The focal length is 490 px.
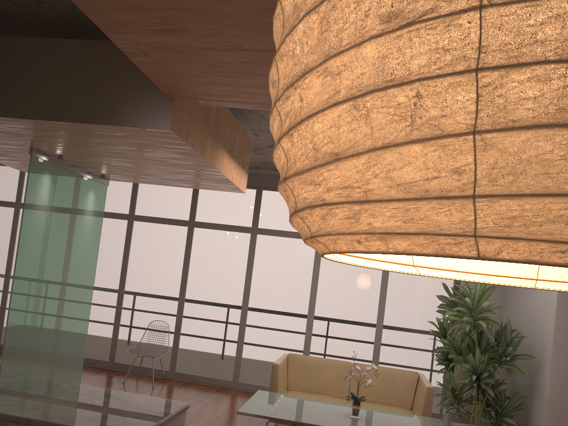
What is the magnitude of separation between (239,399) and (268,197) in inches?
119

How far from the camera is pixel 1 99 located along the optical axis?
3495 millimetres

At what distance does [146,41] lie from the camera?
2451 mm

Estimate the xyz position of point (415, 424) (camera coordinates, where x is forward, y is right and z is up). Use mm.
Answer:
(4412, 1219, -1954)

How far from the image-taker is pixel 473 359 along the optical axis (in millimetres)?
5332

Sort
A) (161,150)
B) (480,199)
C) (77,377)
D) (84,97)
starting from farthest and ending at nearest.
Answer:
(77,377) > (161,150) > (84,97) > (480,199)

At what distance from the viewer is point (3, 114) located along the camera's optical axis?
11.4 ft

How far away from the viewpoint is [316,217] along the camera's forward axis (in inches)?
12.5

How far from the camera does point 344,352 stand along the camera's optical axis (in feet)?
23.4

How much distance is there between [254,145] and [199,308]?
278 centimetres

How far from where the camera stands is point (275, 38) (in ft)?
1.30

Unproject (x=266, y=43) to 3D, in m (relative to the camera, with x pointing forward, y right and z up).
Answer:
(2.32, -0.08, 0.76)

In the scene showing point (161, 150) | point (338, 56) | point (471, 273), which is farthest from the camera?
point (161, 150)

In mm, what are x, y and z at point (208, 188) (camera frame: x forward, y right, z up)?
(5358, -816, 258)

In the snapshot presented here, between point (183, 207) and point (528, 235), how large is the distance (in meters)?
7.81

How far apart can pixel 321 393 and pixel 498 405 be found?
2.08 m

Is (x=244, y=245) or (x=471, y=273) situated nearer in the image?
(x=471, y=273)

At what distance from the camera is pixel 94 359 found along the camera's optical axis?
7678 millimetres

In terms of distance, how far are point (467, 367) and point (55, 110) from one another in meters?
4.62

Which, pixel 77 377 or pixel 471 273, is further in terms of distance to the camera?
pixel 77 377

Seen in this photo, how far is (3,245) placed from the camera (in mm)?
8224

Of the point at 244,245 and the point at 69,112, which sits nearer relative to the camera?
the point at 69,112

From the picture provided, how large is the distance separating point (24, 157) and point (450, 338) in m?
4.95
